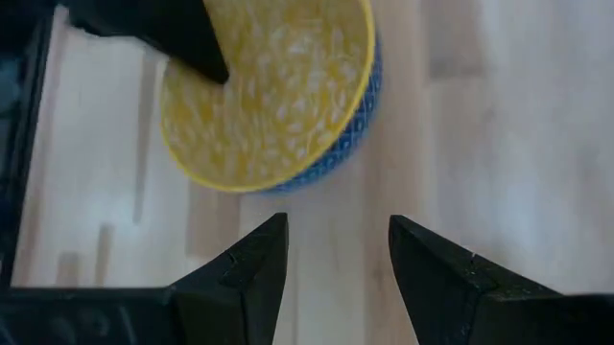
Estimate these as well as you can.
Please compute the straight-line distance between the spot at (176, 57) and the spot at (337, 225). Roughly is fine. Reply in plain English. -> The real-world distance between the spot at (176, 57) and the spot at (337, 225) is approximately 141 millimeters.
I need to know if the spot at (176, 57) is closer than 300 millimeters to the camera. -> Yes
Identify whichever of the spot at (481, 205) and the spot at (475, 267) lies farther from the camera. Reply in plain English. -> Between the spot at (481, 205) and the spot at (475, 267), the one lying at greater depth is the spot at (481, 205).
the camera and the spot at (230, 139) less than 120 millimeters apart? -> No
Which sits further from the lens, the spot at (337, 225) or the spot at (141, 18)? Reply in plain English. -> Looking at the spot at (141, 18) and the spot at (337, 225), the one further back is the spot at (337, 225).
Camera distance of the spot at (238, 161)? Roughly is fine. Reply in plain English. -> From the lens, the spot at (238, 161) is about 175 millimeters away.
Roughly how far is the spot at (475, 267) from the spot at (481, 205) in the actual scene? Roughly is fine. Reply in plain English. -> In the real scene, the spot at (475, 267) and the spot at (481, 205) are separated by 142 millimeters, point to point.
